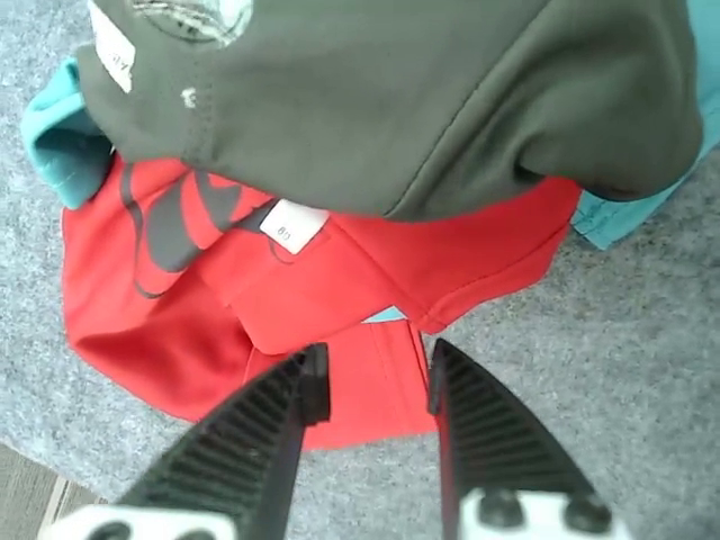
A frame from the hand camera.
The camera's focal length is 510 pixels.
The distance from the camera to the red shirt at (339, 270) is 7.1 inches.
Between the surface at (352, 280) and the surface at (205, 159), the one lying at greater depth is the surface at (352, 280).
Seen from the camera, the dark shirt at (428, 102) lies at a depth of 5.2 inches.
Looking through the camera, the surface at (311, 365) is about 4.8 inches away.
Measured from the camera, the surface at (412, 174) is 5.5 inches away.
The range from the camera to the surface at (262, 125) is 5.3 inches.
